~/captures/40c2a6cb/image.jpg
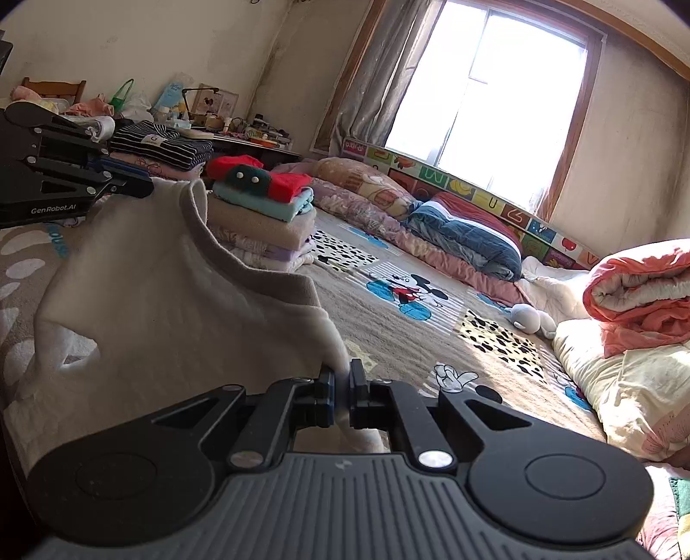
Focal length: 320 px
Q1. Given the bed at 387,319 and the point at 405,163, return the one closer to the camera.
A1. bed at 387,319

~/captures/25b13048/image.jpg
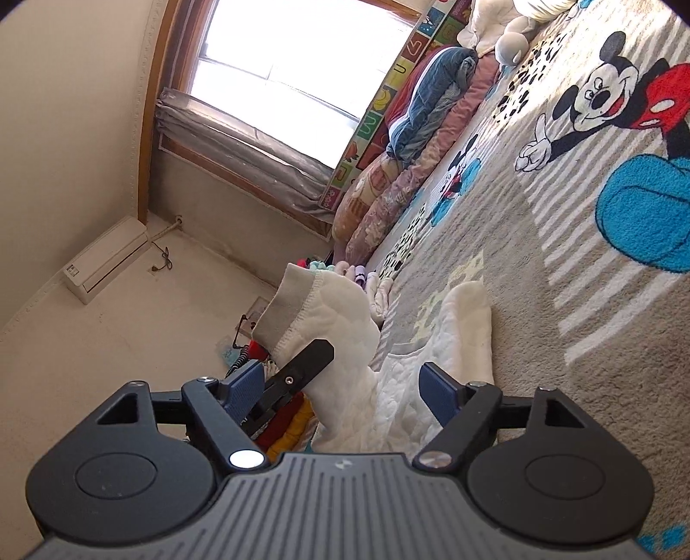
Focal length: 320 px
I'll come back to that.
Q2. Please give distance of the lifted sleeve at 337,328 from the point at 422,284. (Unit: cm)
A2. 29.6

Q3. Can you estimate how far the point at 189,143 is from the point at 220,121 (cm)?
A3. 36.7

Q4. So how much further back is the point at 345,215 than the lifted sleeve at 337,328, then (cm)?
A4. 135.3

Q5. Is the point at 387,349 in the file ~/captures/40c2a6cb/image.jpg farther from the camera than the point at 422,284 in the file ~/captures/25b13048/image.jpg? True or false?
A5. true

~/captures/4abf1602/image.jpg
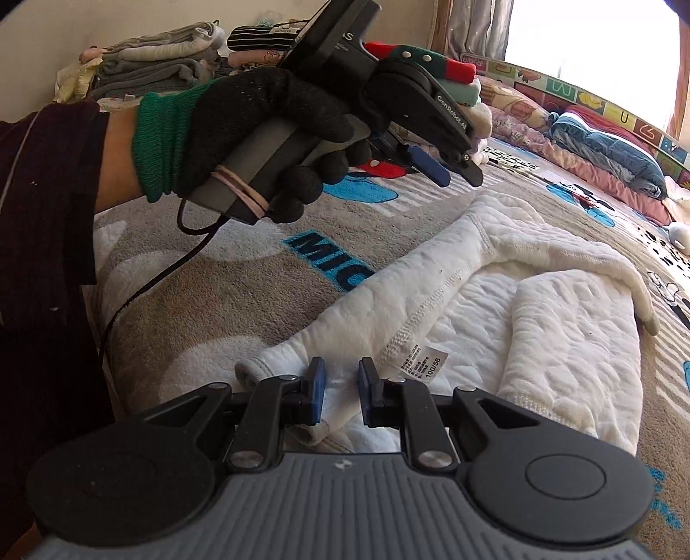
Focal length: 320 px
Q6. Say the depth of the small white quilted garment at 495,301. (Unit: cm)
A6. 19.8

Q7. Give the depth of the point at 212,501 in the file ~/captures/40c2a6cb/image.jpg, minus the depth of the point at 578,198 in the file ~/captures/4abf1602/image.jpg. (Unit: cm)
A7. -51.3

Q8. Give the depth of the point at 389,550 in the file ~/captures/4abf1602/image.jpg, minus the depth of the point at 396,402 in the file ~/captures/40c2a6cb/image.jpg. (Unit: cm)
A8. -4.6

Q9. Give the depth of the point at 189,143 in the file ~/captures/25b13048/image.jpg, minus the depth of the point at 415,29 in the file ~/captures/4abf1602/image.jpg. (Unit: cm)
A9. 41.5

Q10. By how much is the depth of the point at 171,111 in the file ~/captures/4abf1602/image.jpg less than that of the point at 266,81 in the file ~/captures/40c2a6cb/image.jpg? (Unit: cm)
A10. 193.1

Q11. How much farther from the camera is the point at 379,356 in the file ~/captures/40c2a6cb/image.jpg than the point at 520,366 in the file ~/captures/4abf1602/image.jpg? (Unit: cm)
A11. 39.7

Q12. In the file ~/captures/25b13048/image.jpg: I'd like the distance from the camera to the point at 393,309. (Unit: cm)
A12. 56.2

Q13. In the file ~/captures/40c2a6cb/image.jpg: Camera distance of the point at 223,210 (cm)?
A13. 60.9

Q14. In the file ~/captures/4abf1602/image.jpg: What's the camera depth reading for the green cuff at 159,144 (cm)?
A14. 14.3

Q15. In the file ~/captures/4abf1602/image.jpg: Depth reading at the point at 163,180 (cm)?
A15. 15.5

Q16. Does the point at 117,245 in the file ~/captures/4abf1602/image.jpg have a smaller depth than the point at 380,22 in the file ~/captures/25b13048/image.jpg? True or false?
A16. true

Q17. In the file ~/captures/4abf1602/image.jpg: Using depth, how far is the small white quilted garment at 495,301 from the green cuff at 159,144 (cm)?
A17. 22.9

